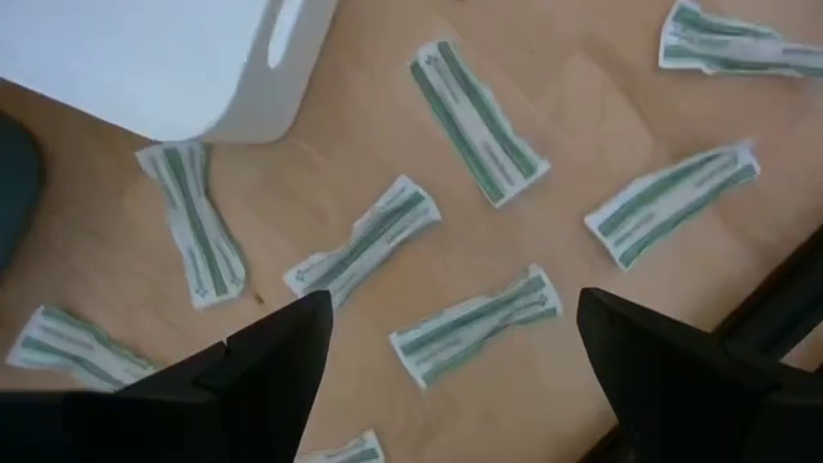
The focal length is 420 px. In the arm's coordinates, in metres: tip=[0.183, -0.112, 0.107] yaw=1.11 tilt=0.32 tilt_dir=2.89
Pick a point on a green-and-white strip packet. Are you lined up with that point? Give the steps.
Green-and-white strip packet: at (507, 166)
Where the gripper would land: (447, 259)
Error right in the picture: about 0.030 m
Error up in the picture: about 0.047 m
Picture right, in the arm's axes = (cos(yaw), sin(yaw)) = (cos(1.11), sin(1.11)) = (0.445, 0.896)
Picture up, in the arm's axes = (-sin(yaw), cos(yaw)) = (-0.896, 0.445)
Move = error right * picture right + error up * picture up = 0.030 * (0.445, 0.896) + 0.047 * (-0.896, 0.445) = (-0.029, 0.048) m
Target = tip + move = (0.183, -0.112) + (-0.029, 0.048) = (0.154, -0.064) m
Distance to move = sqrt((-0.029)^2 + 0.048^2) = 0.056 m
Lined up (within 0.02 m)? 0.056 >= 0.02, so no
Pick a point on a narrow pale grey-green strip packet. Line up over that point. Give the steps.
Narrow pale grey-green strip packet: at (64, 345)
Where the gripper would land: (447, 259)
Error right in the picture: about -0.212 m
Error up in the picture: about -0.050 m
Picture right, in the arm's axes = (cos(yaw), sin(yaw)) = (cos(1.11), sin(1.11)) = (0.445, 0.896)
Picture up, in the arm's axes = (-sin(yaw), cos(yaw)) = (-0.896, 0.445)
Move = error right * picture right + error up * picture up = -0.212 * (0.445, 0.896) + (-0.050) * (-0.896, 0.445) = (-0.050, -0.212) m
Target = tip + move = (0.183, -0.112) + (-0.050, -0.212) = (0.133, -0.324) m
Distance to move = sqrt((-0.050)^2 + (-0.212)^2) = 0.218 m
Lined up before moving (within 0.02 m)? 0.218 >= 0.02, so no
